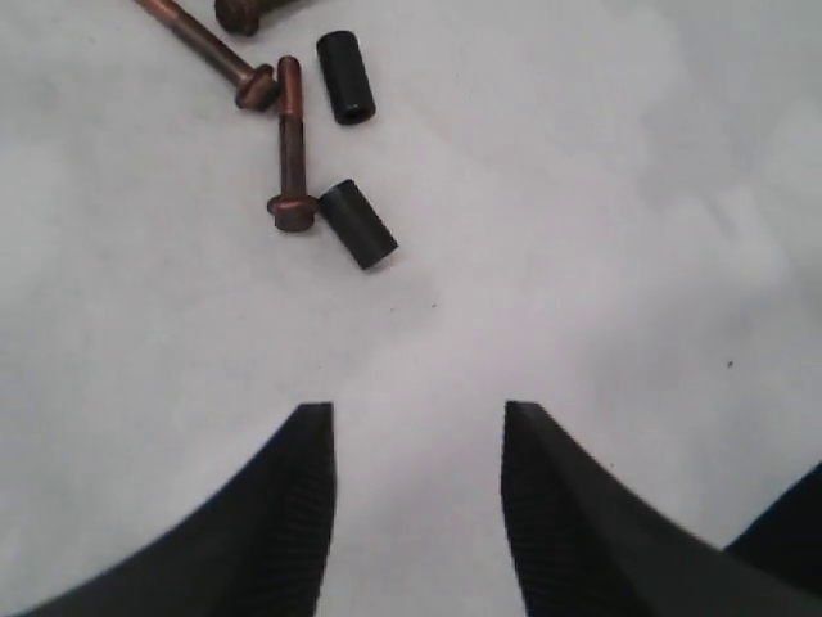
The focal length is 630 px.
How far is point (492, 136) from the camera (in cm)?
30.9
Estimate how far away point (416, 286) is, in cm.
27.6
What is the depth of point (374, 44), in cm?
30.2
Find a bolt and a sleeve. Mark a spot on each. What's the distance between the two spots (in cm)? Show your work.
Bolt: at (292, 142), depth ~ 26.2 cm
Sleeve: at (357, 224), depth ~ 25.7 cm
Difference in the image plane ~ 4.4 cm
Depth difference = 26.2 - 25.7 = 0.5 cm
Straight-line distance = sqrt(difference in the image plane**2 + depth difference**2) = sqrt(4.4**2 + 0.5**2) = 4.4 cm
